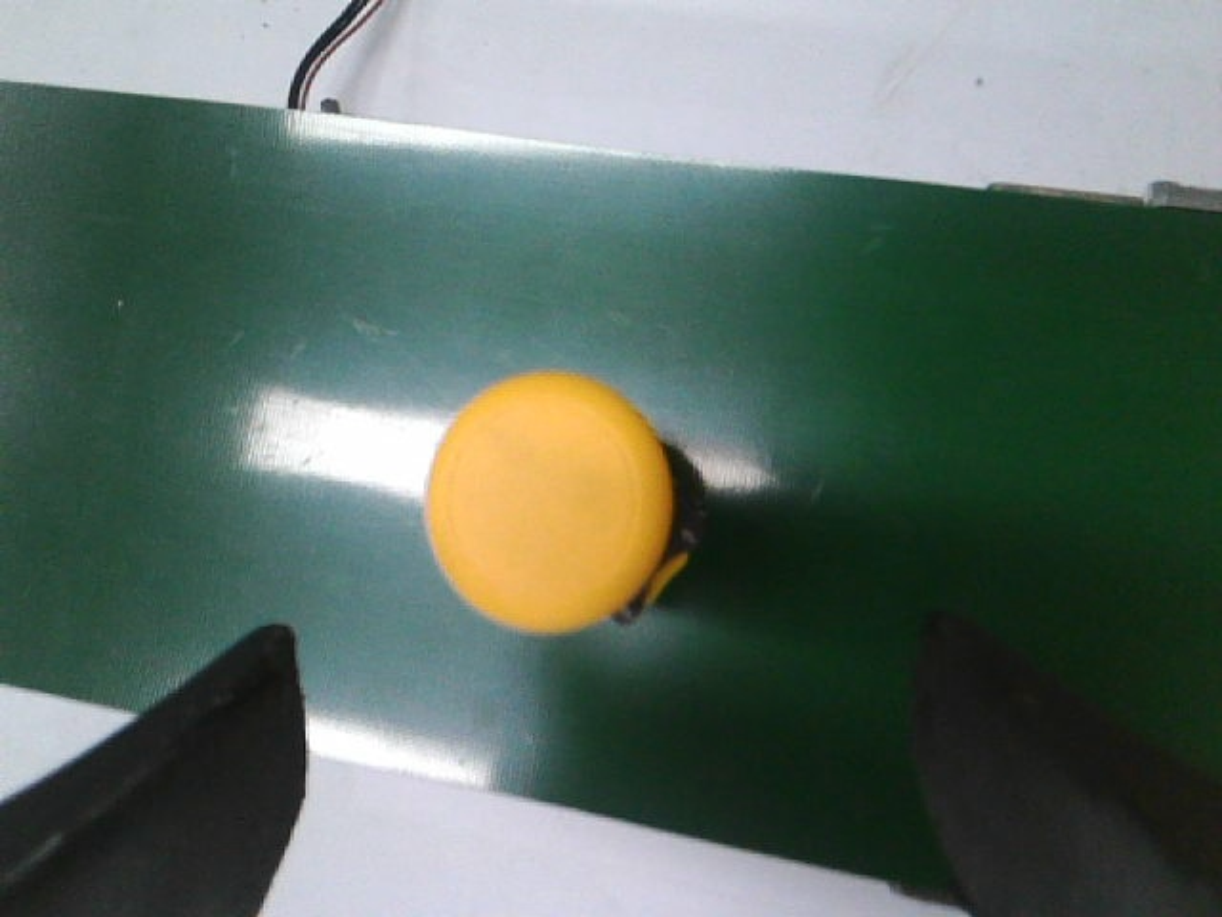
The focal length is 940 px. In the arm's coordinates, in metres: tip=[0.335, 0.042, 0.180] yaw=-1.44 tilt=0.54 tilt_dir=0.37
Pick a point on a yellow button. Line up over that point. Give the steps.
Yellow button: pixel (548, 505)
Going straight down, the gripper lands at: (686, 648)
Error right in the image: about -0.011 m
Error up in the image: about 0.025 m
Image right, in the arm's axes = (cos(yaw), sin(yaw)) = (cos(-1.44), sin(-1.44)) = (0.130, -0.991)
Image up, in the arm's axes = (-sin(yaw), cos(yaw)) = (0.991, 0.130)
Move = error right * image right + error up * image up = -0.011 * (0.130, -0.991) + 0.025 * (0.991, 0.130) = (0.023, 0.014) m
Target = tip + move = (0.335, 0.042) + (0.023, 0.014) = (0.358, 0.056) m
Length of the move = sqrt(0.023^2 + 0.014^2) = 0.027 m
Lined up already (within 0.02 m)? 0.027 >= 0.02, so no
